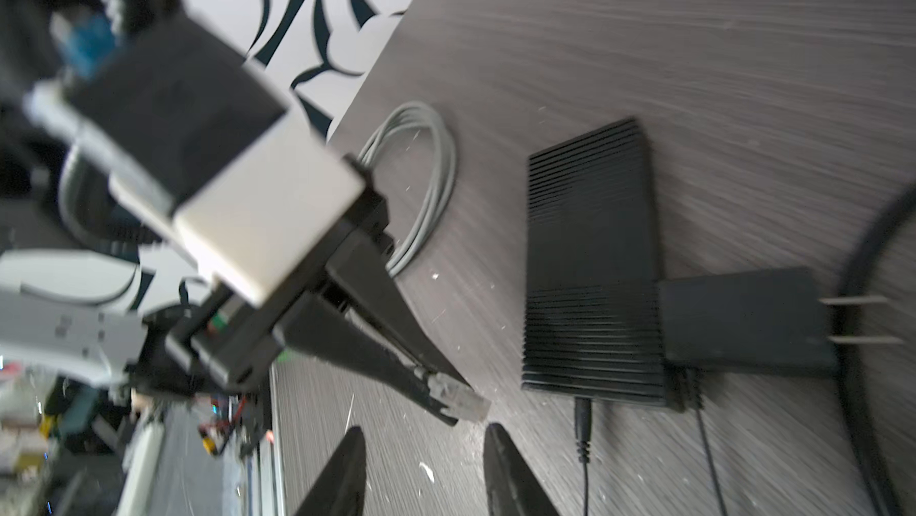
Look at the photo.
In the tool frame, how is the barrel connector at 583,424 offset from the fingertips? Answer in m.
Right 0.077 m; down 0.060 m; forward 0.048 m
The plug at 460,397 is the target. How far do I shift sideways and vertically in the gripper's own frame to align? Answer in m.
Right 0.015 m; down 0.023 m
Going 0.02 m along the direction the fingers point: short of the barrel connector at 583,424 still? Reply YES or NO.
YES
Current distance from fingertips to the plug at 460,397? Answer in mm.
Around 43 mm
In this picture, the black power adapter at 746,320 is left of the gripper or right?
Right
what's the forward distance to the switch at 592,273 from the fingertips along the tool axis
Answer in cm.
Around 8.8 cm
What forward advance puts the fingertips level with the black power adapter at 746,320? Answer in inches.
Around 1.6 in
